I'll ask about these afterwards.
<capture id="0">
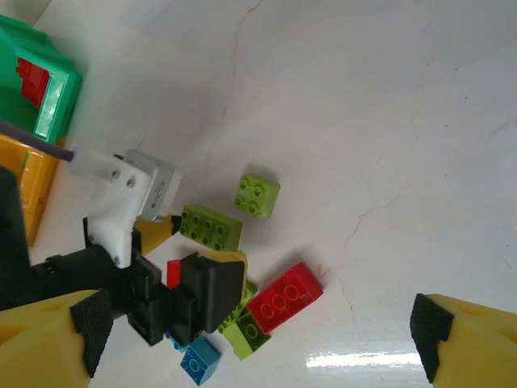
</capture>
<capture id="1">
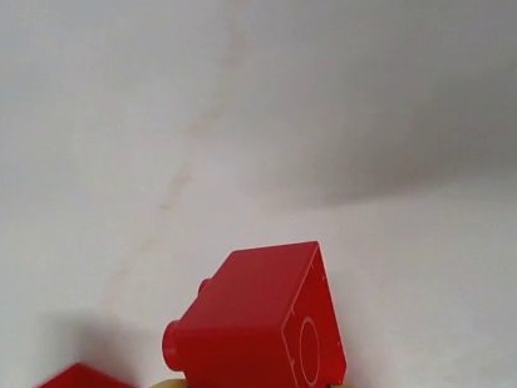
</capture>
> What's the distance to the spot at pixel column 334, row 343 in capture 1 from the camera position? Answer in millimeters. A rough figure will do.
Looks like 100 millimetres.
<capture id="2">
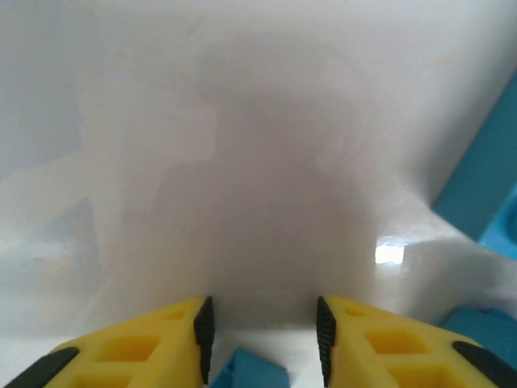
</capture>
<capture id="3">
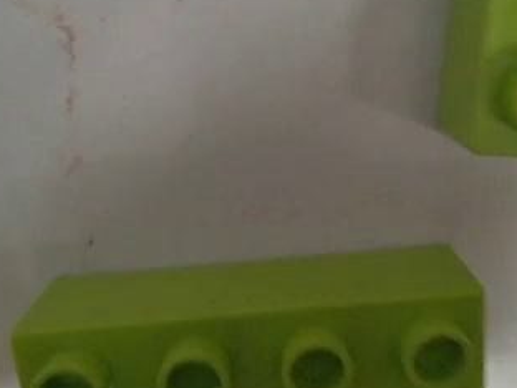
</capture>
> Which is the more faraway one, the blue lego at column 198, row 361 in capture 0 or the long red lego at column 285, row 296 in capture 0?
I think the blue lego.
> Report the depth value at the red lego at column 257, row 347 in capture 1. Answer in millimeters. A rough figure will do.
Depth: 74 millimetres.
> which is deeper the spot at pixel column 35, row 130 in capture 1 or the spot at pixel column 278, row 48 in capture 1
It's the spot at pixel column 35, row 130 in capture 1.
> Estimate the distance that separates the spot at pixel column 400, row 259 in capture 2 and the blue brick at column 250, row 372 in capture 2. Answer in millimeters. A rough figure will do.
Straight line: 53 millimetres.
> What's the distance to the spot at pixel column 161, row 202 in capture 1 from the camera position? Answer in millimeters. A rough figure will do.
It's about 166 millimetres away.
